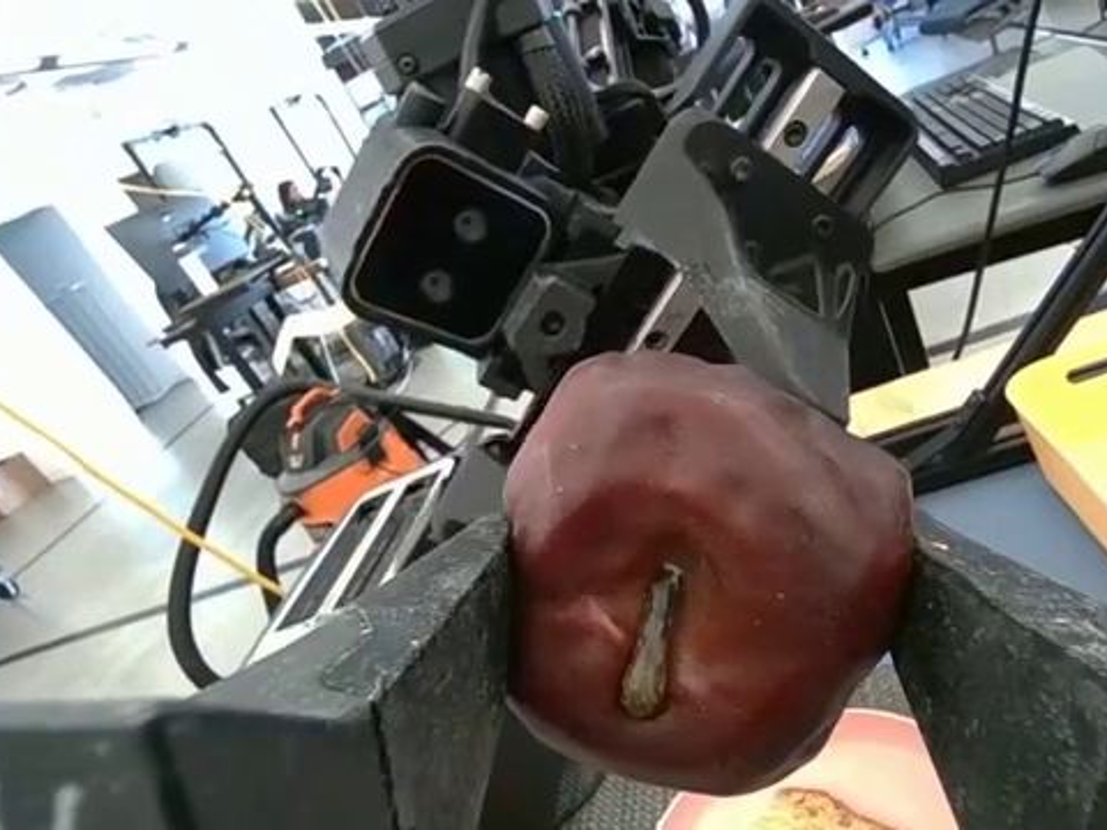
Say which is more distant from the camera: the box near (3, 485) or the small dark red apple.
Answer:
the box
Tell me if the small dark red apple would slide into a 0.07 feet opening without touching the sides.
Answer:
no
